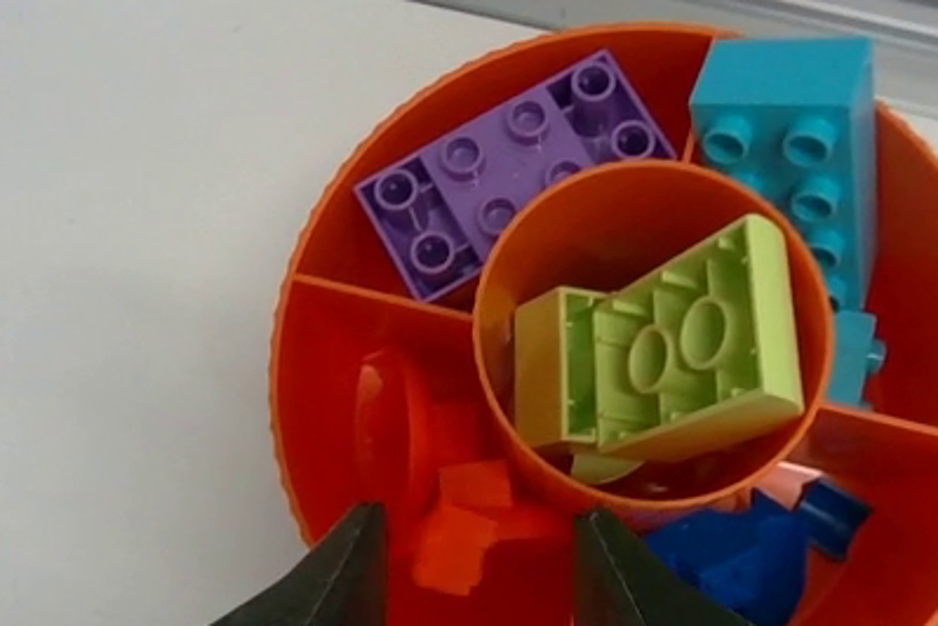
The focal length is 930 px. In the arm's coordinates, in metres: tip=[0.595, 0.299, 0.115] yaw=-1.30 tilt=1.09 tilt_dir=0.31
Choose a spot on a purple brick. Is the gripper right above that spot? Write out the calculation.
Purple brick: at (440, 208)
Where the gripper would land: (501, 547)
Error right in the image ~ -0.011 m
Error up in the image ~ 0.072 m
Image right, in the arm's axes = (cos(yaw), sin(yaw)) = (cos(-1.30), sin(-1.30)) = (0.267, -0.964)
Image up, in the arm's axes = (-sin(yaw), cos(yaw)) = (0.964, 0.267)
Move = error right * image right + error up * image up = -0.011 * (0.267, -0.964) + 0.072 * (0.964, 0.267) = (0.066, 0.030) m
New position = tip + move = (0.595, 0.299) + (0.066, 0.030) = (0.661, 0.329) m
Length of the move = sqrt(0.066**2 + 0.030**2) = 0.072 m
Lined up (within 0.02 m)? 0.072 >= 0.02, so no
